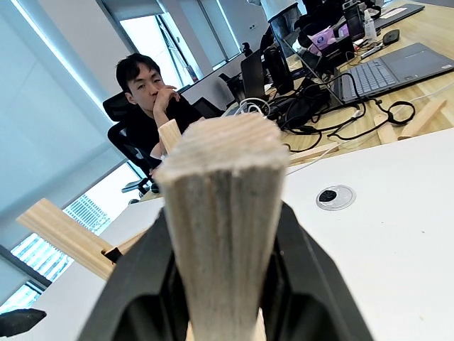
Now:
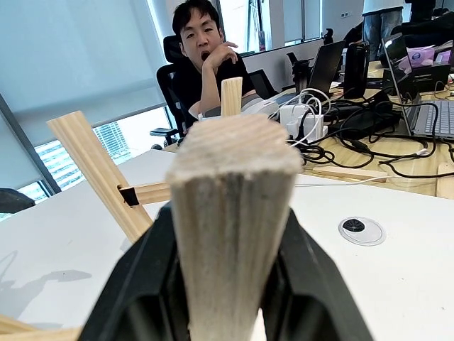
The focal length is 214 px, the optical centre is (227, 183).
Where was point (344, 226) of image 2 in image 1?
[320, 199]
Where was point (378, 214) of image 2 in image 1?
[342, 177]
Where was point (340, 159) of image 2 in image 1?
[296, 146]
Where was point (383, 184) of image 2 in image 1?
[337, 152]
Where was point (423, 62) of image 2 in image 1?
[329, 42]
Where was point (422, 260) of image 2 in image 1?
[390, 199]
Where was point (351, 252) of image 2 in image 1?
[334, 217]
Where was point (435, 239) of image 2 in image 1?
[393, 177]
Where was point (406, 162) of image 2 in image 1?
[348, 127]
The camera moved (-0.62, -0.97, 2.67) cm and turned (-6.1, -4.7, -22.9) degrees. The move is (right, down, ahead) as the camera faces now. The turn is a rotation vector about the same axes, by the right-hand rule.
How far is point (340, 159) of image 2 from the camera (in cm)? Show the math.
Same point in image 1: (296, 146)
Lens distortion: small
Without the rotation = (296, 146) rotated by (6.1, 4.7, 22.9) degrees = (331, 156)
Parallax in x = 331 - 340 = -9 px, too small to triangulate
Estimated depth ≈ 50.3 cm
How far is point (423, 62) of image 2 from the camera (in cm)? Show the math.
Same point in image 1: (329, 42)
Lens distortion: small
Without the rotation = (329, 42) rotated by (6.1, 4.7, 22.9) degrees = (418, 61)
Parallax in x = 418 - 423 = -5 px, too small to triangulate
Estimated depth ≈ 84.3 cm
